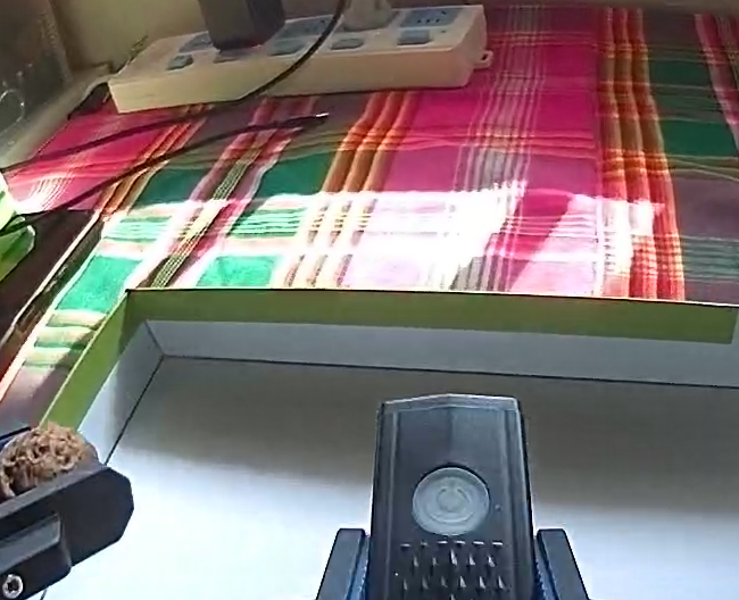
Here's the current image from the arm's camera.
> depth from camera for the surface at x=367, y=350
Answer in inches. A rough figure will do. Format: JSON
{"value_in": 9}
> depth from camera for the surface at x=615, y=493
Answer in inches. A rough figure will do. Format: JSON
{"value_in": 7}
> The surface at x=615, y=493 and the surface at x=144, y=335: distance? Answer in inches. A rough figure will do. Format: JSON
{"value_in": 7}
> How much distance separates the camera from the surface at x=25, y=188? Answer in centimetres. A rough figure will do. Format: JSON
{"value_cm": 42}
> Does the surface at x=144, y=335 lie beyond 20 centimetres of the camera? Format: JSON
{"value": true}
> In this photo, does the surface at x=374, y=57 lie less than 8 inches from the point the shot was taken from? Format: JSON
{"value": false}
